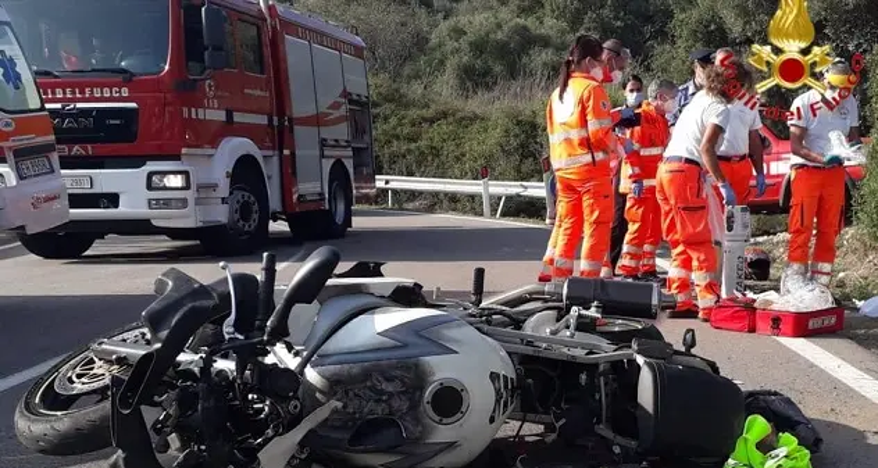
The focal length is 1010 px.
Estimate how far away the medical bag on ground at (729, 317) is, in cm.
684.8
